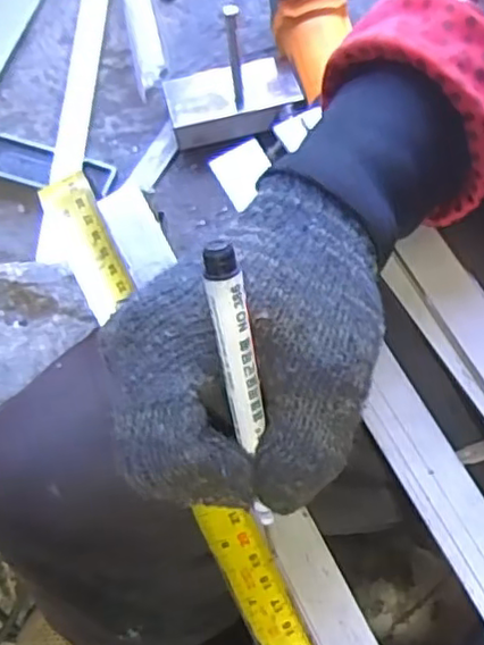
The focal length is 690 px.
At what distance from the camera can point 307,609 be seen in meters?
0.262

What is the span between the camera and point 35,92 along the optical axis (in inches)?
28.66

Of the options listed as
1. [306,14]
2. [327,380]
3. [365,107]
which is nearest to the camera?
[327,380]

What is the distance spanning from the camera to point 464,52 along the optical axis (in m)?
0.264

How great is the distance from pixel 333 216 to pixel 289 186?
2.0cm

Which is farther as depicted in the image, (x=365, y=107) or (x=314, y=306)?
(x=365, y=107)

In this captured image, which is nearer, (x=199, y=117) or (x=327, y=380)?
(x=327, y=380)

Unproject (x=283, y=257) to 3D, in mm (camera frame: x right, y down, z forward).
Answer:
(14, -20, 232)

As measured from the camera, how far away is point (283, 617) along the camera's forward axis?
0.263 meters

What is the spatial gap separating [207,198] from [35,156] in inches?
6.38

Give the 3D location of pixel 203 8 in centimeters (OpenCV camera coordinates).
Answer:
(-3.6, -31.2, 75.9)

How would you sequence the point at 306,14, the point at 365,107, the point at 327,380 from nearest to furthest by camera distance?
the point at 327,380 < the point at 365,107 < the point at 306,14

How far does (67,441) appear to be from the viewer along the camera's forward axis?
0.305 m

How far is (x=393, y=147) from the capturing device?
0.852ft

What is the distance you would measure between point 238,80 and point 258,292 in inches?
18.74

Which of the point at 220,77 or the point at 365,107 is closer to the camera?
the point at 365,107

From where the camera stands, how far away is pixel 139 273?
33.2 cm

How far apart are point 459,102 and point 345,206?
58 mm

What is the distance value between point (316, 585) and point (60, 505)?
0.387 feet

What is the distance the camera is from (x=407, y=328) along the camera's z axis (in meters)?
0.315

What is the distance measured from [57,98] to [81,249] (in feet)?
1.441

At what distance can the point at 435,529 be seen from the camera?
0.263 m

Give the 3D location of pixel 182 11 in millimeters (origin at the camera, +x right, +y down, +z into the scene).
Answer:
(-58, -308, 757)
